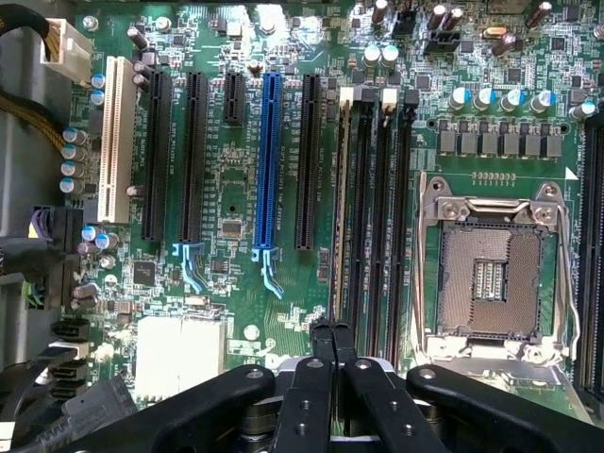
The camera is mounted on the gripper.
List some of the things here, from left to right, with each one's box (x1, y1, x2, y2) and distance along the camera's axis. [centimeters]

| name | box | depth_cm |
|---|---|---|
| black cable connector | [10, 375, 137, 453] | 15.5 |
| black power connector | [34, 206, 83, 309] | 19.0 |
| white power connector | [40, 18, 93, 87] | 18.8 |
| green motherboard | [65, 0, 601, 418] | 19.1 |

